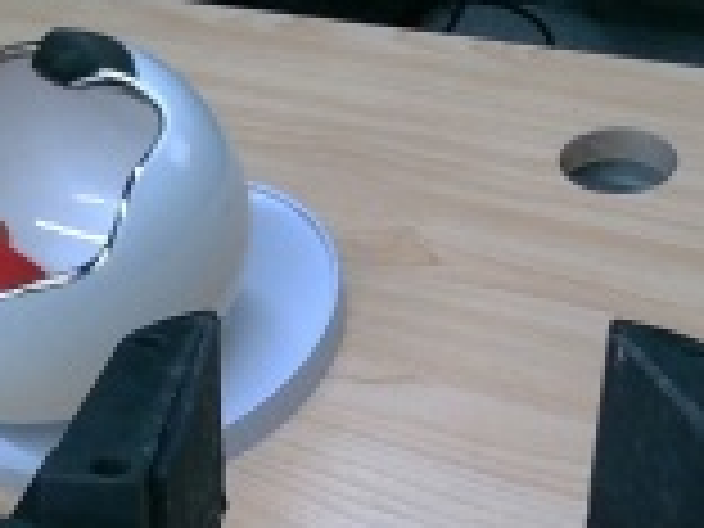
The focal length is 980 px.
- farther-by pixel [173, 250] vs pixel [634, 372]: 19 centimetres
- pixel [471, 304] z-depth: 37 centimetres
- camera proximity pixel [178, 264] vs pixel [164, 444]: pixel [164, 444]
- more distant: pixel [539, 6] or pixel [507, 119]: pixel [539, 6]
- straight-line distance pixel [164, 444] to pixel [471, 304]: 30 centimetres
